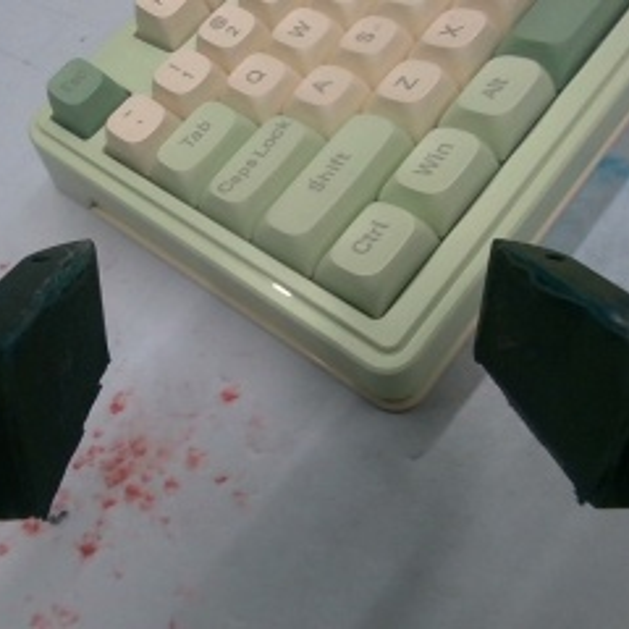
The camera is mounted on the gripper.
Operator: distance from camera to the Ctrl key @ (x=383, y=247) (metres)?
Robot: Maybe 0.117 m.
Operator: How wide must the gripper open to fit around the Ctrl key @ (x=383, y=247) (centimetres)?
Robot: roughly 2.3 cm
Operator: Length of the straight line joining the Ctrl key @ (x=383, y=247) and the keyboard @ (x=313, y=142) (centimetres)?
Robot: My estimate is 3.7 cm.
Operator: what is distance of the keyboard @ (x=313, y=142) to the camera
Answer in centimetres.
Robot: The keyboard @ (x=313, y=142) sits about 13.8 cm away.
